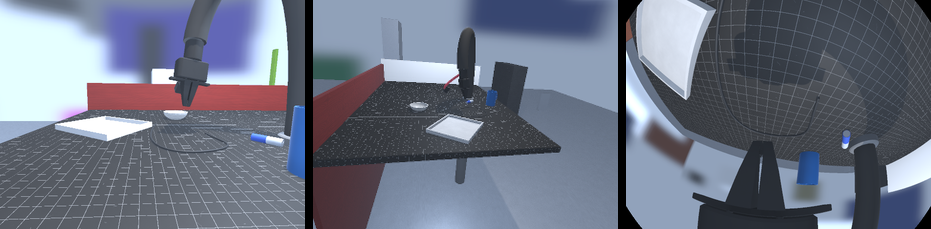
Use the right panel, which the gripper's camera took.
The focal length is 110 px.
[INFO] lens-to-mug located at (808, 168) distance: 28.6 cm
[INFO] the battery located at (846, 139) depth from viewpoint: 19.9 cm
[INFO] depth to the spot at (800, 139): 26.3 cm
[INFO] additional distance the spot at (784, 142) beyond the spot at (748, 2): 22.5 cm
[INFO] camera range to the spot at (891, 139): 20.4 cm
